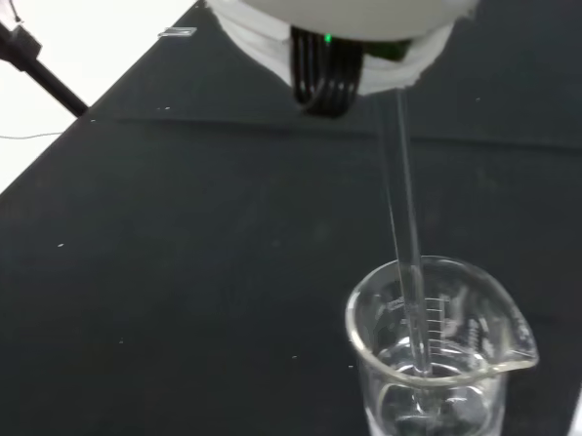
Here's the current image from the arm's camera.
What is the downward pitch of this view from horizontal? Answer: ~42 deg
